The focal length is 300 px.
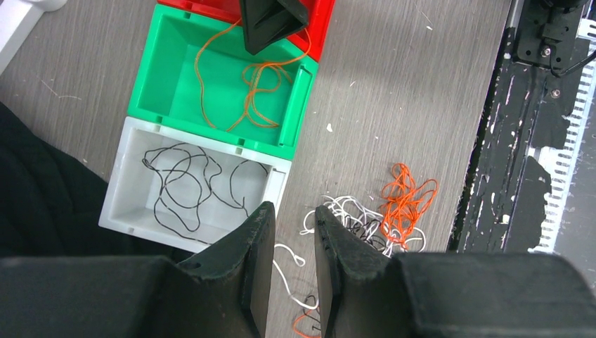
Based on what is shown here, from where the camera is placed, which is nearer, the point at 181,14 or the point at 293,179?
the point at 181,14

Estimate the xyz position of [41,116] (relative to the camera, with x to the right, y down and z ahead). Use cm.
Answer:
(-33.2, -7.0, 39.0)

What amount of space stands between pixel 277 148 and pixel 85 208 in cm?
25.5

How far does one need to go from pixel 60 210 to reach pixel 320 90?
0.352 metres

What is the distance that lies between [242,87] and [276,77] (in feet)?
0.148

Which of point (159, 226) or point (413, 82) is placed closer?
point (159, 226)

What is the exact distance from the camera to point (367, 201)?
400 millimetres

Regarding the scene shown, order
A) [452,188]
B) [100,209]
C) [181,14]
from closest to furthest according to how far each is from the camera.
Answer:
[181,14], [100,209], [452,188]

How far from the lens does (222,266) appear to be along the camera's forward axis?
71 millimetres

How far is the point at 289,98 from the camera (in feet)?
1.152

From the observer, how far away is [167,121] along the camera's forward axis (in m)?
0.316

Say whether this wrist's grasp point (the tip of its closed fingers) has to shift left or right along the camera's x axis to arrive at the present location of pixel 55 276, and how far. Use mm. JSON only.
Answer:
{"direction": "left", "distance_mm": 24}

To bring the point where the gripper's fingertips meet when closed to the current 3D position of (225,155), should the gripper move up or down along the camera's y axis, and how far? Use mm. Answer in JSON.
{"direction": "up", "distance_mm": 38}

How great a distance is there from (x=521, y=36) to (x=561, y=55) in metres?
0.057

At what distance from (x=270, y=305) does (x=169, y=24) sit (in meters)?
0.360

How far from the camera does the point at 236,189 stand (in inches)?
15.47

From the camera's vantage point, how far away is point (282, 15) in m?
0.278

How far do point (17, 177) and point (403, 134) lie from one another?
454 millimetres

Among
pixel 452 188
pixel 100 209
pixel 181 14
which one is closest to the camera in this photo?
pixel 181 14

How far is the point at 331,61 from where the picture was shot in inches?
15.49

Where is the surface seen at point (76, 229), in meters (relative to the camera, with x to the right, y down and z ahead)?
(-0.264, 0.070, 0.358)

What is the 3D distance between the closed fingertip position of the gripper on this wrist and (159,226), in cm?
24.1

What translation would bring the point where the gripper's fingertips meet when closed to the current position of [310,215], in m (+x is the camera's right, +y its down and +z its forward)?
(0.019, 0.040, 0.249)

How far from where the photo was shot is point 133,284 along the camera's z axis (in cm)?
3.3

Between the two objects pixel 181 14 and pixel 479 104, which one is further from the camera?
pixel 479 104

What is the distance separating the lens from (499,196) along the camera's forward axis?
1.314ft

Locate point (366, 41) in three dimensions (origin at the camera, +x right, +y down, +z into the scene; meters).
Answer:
(0.090, -0.167, 0.393)
